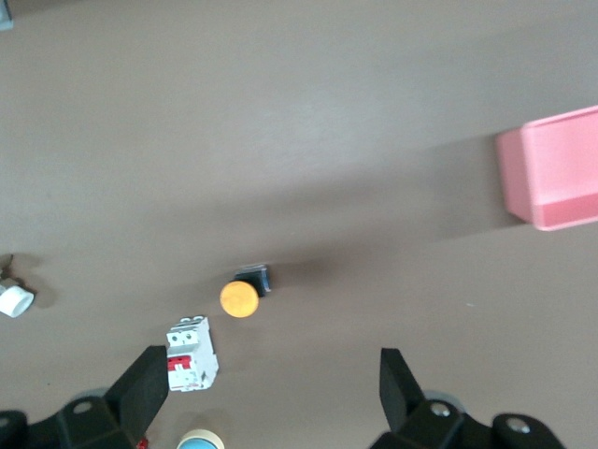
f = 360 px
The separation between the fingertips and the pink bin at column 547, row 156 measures 40.9 centimeters.
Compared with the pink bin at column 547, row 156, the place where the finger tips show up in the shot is lower.
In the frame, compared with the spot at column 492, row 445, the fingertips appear higher.
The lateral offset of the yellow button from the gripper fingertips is 5.1 centimeters to the left.
